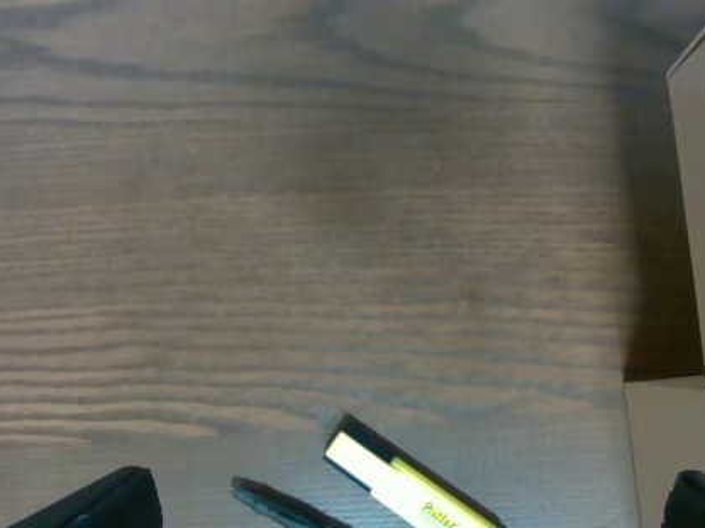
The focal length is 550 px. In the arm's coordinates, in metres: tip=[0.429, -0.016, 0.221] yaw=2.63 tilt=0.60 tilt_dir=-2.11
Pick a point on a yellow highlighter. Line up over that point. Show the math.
Yellow highlighter: at (360, 454)
Going straight down, the gripper lands at: (397, 419)
Gap right in the picture ≈ -0.020 m
Gap up in the picture ≈ -0.018 m
Picture right, in the arm's axes = (cos(yaw), sin(yaw)) = (cos(2.63), sin(2.63)) = (-0.872, 0.490)
Picture up, in the arm's axes = (-sin(yaw), cos(yaw)) = (-0.490, -0.872)
Move = gap right × picture right + gap up × picture up = -0.020 × (-0.872, 0.490) + (-0.018) × (-0.490, -0.872) = (0.026, 0.006) m
Target = tip + move = (0.429, -0.016) + (0.026, 0.006) = (0.455, -0.010) m
Length of the move = √(0.026² + 0.006²) = 0.027 m
Already lined up (within 0.02 m)? 0.027 ≥ 0.02, so no
